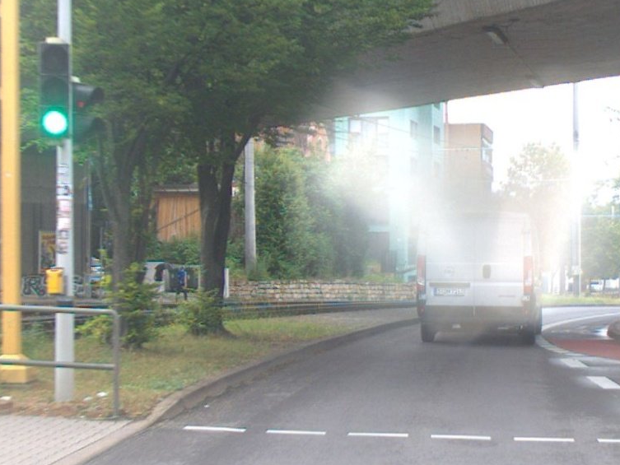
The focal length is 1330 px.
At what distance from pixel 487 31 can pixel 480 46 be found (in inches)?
87.0

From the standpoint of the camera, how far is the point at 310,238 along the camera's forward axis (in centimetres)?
7696

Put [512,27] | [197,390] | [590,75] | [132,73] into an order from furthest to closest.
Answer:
[590,75] → [512,27] → [132,73] → [197,390]

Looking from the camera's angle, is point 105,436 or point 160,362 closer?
point 105,436

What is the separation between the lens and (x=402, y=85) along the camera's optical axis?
38.3 metres

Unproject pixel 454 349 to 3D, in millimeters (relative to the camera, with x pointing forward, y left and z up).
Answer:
(21218, -2327, -1780)

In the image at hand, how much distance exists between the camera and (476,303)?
22.1 meters

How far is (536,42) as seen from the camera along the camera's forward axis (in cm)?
3125

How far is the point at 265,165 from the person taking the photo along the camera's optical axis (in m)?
75.1

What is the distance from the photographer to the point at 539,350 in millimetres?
21511

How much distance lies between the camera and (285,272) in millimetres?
74154

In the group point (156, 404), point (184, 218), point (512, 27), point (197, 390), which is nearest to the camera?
point (156, 404)

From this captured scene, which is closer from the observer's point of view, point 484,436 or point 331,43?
point 484,436

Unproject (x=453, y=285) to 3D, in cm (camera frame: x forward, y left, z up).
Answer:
(2216, -241, -85)

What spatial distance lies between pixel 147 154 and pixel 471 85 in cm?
2170

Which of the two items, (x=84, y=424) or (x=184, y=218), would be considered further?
(x=184, y=218)

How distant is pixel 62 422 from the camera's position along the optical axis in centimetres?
1125

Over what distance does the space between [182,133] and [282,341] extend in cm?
398

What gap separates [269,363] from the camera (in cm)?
1676

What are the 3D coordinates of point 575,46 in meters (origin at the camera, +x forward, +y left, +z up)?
(31.41, -6.32, 4.23)

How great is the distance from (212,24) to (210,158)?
4003mm

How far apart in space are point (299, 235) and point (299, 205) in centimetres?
171

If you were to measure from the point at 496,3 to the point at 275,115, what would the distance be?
37.9ft
